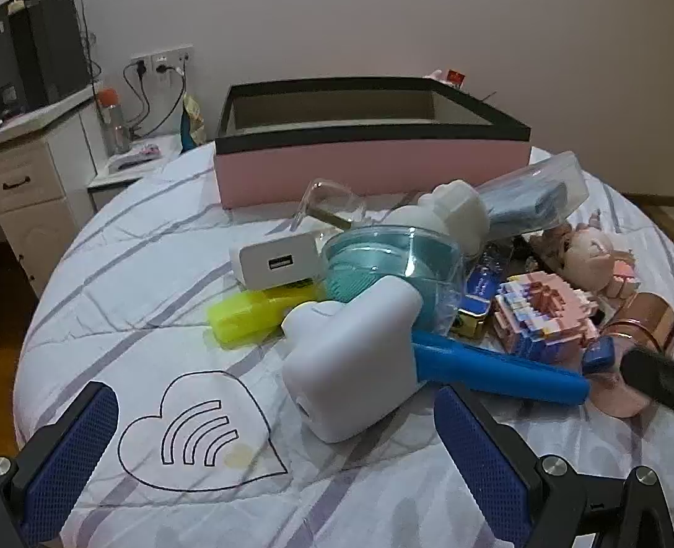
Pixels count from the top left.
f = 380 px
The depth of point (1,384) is 859 mm.
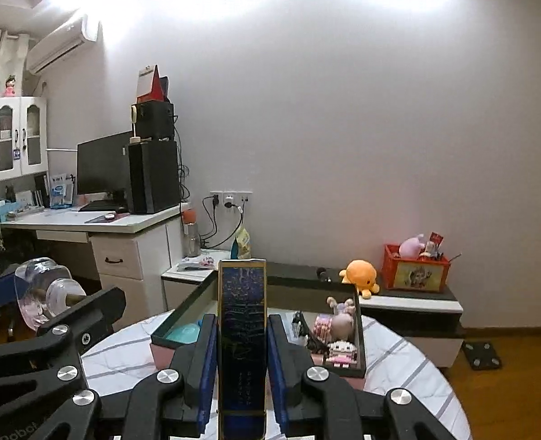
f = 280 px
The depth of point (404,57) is 1155 mm.
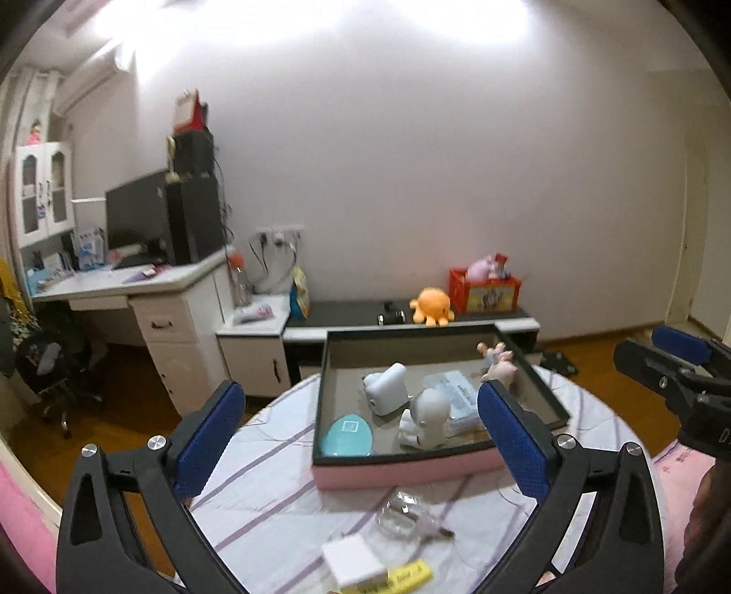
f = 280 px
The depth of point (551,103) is 1011 mm.
